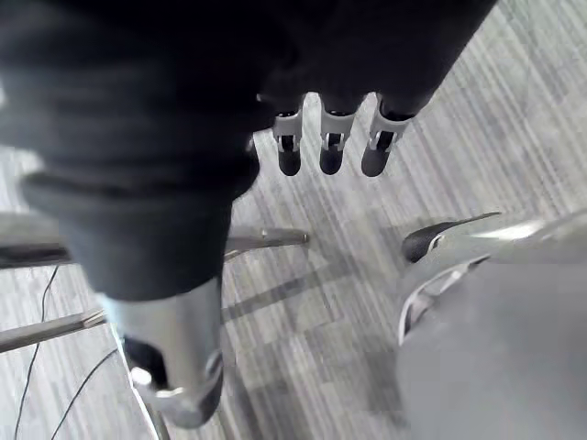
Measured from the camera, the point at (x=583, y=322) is ten centimetres away.
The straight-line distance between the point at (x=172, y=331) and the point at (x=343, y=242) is fifty-four centimetres.
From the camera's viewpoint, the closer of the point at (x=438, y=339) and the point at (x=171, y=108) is the point at (x=171, y=108).
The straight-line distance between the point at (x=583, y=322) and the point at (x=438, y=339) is seven centimetres.
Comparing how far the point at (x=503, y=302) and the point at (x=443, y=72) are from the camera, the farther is the point at (x=503, y=302).
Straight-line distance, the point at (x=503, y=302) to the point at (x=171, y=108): sixteen centimetres.
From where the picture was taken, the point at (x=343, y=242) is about fifty-nine centimetres away.
